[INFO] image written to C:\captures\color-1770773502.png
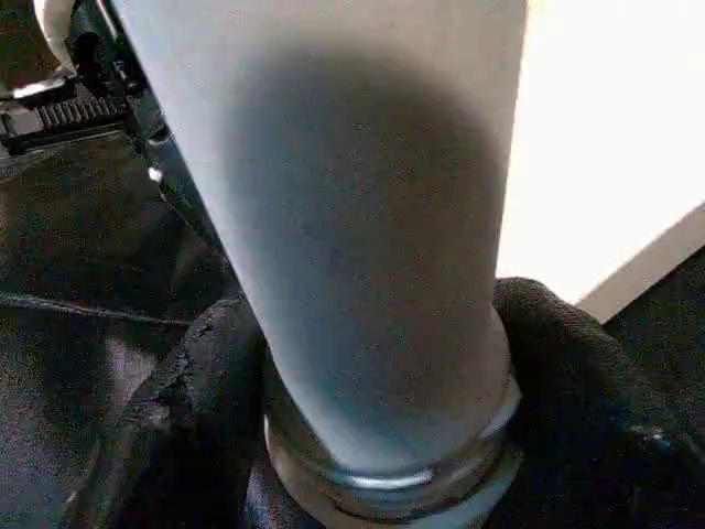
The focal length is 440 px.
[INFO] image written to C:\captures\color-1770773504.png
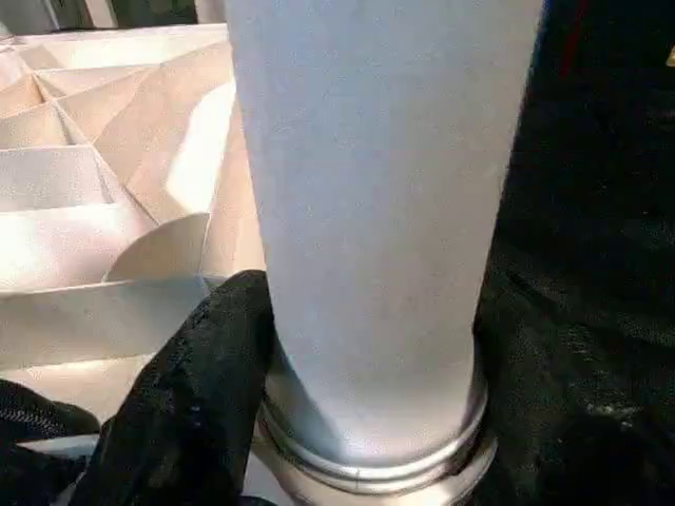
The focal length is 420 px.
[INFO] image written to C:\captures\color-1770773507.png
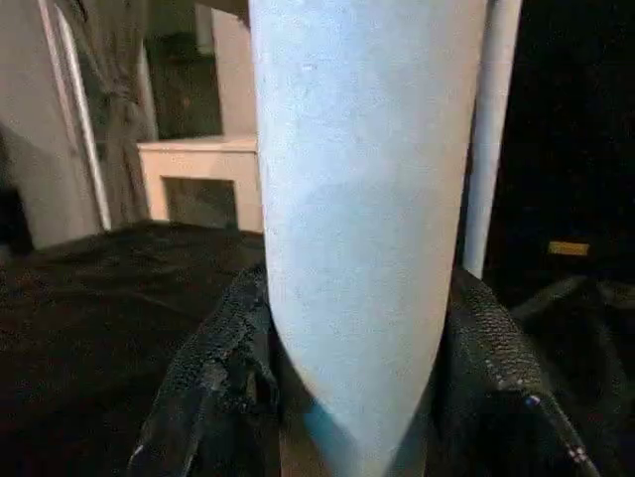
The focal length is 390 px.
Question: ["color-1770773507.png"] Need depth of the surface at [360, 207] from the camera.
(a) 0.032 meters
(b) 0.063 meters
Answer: b

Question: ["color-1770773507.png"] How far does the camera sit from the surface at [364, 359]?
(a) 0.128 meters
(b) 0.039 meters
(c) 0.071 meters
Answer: c

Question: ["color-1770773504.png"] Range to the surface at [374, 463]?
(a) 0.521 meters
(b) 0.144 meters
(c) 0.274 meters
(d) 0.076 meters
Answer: d

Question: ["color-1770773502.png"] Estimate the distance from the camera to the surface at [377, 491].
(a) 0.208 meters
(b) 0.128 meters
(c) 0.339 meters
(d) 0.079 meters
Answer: d

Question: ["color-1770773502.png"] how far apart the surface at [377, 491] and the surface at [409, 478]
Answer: 0.006 meters

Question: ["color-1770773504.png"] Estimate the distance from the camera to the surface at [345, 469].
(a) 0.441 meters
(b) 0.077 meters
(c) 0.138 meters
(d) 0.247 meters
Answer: b

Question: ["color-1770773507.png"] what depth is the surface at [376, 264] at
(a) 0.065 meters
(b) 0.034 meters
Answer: a

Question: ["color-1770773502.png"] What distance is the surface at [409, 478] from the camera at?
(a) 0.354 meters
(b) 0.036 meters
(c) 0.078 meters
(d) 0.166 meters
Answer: c

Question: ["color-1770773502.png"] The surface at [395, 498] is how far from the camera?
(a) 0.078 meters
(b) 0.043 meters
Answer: a

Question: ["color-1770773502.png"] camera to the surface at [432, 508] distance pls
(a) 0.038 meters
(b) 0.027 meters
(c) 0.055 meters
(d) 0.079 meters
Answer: d

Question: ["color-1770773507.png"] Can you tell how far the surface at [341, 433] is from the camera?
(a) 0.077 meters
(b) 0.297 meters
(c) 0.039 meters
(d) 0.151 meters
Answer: a

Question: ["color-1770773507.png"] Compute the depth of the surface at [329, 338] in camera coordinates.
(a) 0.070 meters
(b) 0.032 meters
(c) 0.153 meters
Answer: a

